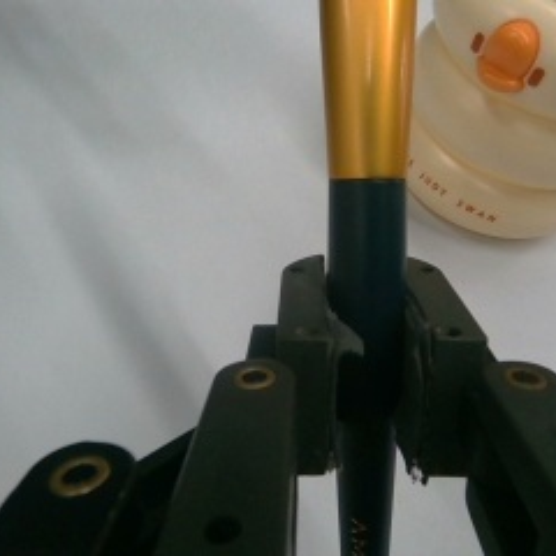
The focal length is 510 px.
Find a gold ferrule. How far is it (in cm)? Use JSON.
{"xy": [364, 26], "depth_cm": 6.6}
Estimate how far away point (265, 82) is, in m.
0.267
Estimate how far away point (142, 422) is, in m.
0.165
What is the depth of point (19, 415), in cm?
16.0
